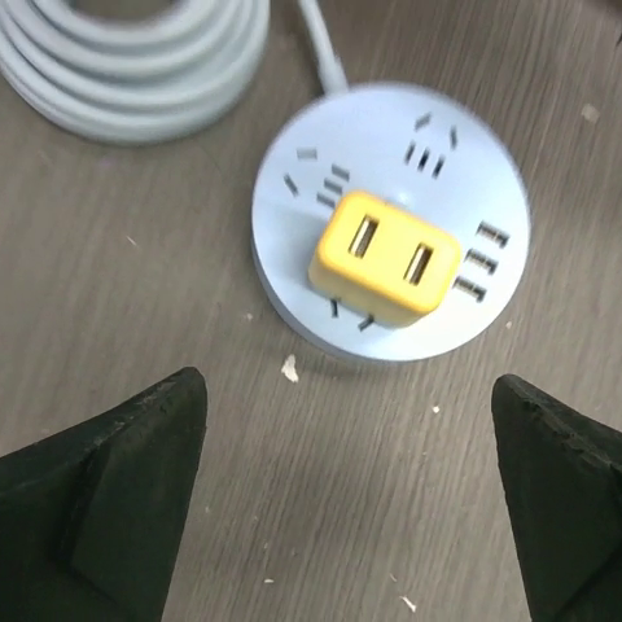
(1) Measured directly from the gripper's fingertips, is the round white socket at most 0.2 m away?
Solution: Yes
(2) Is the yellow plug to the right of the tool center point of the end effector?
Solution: Yes
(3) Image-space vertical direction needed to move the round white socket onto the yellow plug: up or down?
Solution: down
